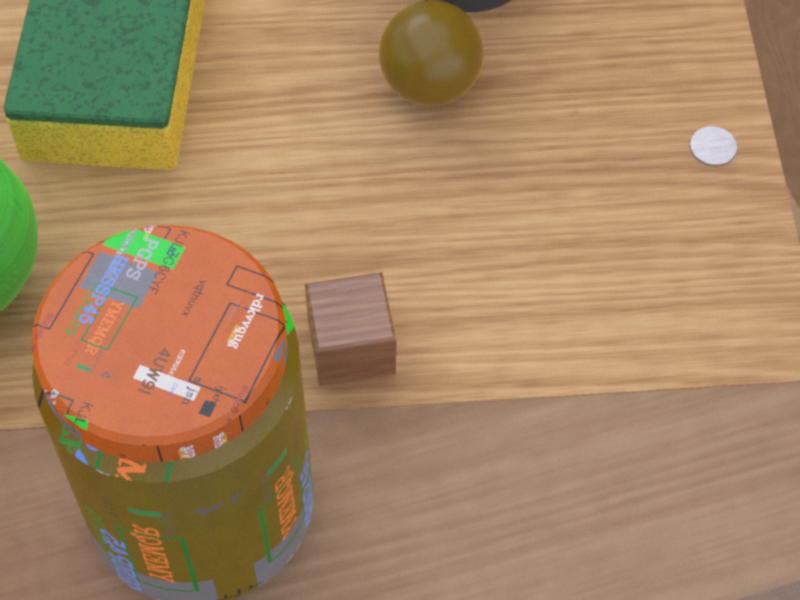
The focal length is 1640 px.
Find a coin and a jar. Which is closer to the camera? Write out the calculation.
Coin: pixel (713, 146), depth ≈ 67.0 cm
Jar: pixel (177, 410), depth ≈ 46.6 cm
Comparison: 46.6 < 67.0
Answer: jar
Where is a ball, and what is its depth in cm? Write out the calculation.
Position in the image: (431, 53)
Edges: (394, 90), (468, 16)
Apparent span = √((468 - 394)² + (90 - 16)²) = 105 px
True span ≈ 4.2 cm
Distance from the camera = focal length · true span / apparent span = 1640 · 4.2 / 105 = 65.6 cm
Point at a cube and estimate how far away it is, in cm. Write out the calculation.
Position in the image: (351, 329)
Edges: (343, 278), (359, 379)
Apparent span = √((359 - 343)² + (379 - 278)²) = 102 px
True span ≈ 3.9 cm
Distance from the camera = focal length · true span / apparent span = 1640 · 3.9 / 102 = 62.7 cm
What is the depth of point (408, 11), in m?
0.657
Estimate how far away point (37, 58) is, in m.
0.649
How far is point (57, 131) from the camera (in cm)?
64.5
